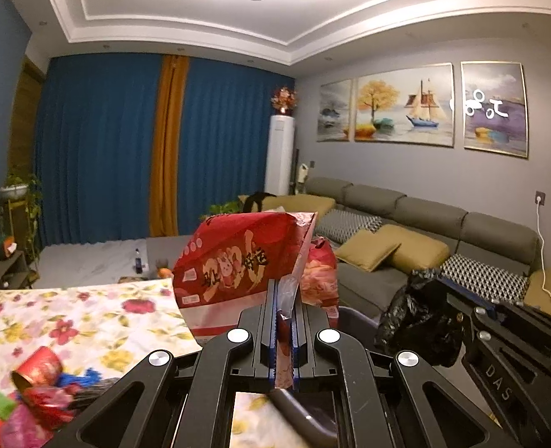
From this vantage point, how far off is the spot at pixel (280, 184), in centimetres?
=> 342.7 centimetres
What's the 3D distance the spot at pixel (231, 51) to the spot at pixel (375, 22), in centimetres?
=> 176.7 centimetres
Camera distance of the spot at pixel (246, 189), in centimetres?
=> 353.3 centimetres
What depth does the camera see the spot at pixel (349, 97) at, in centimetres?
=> 264.7 centimetres
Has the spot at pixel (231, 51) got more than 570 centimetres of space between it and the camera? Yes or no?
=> No
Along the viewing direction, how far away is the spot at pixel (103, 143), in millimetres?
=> 2435 millimetres
